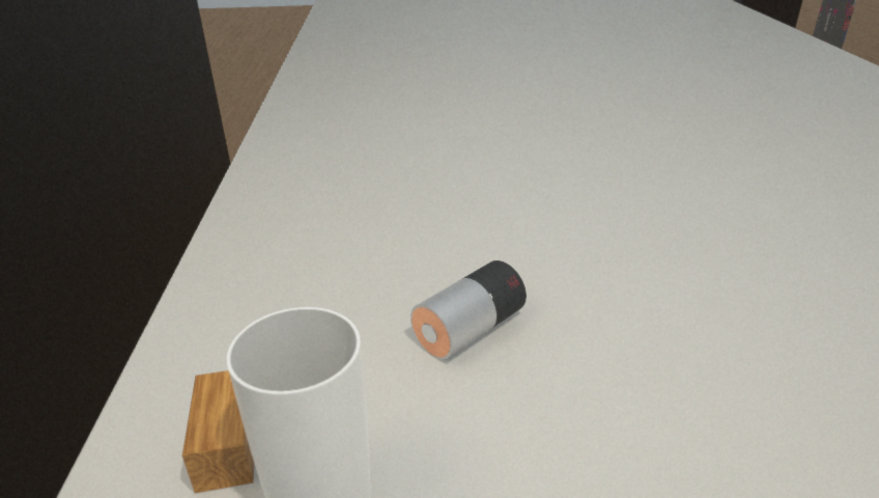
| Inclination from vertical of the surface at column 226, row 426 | 90° |
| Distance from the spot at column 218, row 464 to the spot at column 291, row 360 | 5.8 cm |
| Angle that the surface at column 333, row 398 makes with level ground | 90° |
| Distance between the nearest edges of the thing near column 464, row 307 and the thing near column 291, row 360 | 7.5 cm |
